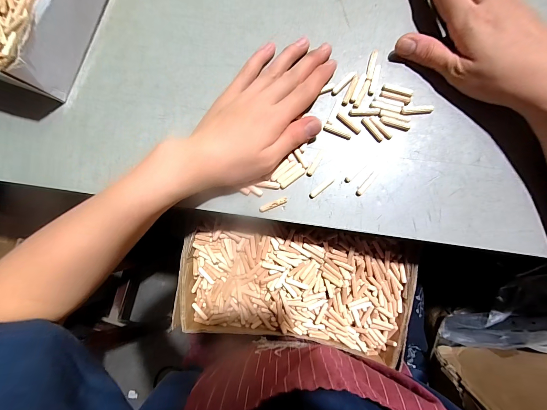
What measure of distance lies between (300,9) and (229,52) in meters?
0.088

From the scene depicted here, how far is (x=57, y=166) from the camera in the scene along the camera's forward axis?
0.293 metres

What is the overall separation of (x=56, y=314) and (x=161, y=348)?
3.338ft

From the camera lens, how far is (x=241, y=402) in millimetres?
194

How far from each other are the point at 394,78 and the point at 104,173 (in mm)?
325

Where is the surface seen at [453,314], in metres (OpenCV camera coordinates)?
(0.403, 0.246, 0.588)

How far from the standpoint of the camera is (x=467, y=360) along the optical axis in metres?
0.548

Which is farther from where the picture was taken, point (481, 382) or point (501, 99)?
point (481, 382)

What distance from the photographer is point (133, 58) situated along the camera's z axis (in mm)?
295

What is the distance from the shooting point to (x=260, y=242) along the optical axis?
324mm

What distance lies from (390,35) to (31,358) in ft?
1.374

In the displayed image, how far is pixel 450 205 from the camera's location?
0.251 m

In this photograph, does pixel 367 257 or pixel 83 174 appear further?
pixel 367 257

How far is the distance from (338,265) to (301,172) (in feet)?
0.452

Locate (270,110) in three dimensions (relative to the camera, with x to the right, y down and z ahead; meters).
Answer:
(-0.003, -0.087, 0.243)

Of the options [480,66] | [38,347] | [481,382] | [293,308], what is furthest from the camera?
[481,382]

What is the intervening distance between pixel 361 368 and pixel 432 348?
1.554 ft

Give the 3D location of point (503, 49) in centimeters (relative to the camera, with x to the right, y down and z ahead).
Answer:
(19.0, -12.8, 21.7)

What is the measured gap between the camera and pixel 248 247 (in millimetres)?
332

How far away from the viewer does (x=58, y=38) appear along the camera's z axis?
26.2 cm

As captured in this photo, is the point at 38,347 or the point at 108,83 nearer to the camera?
the point at 38,347

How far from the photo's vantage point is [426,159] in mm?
256

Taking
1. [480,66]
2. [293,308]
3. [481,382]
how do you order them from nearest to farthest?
[480,66] → [293,308] → [481,382]
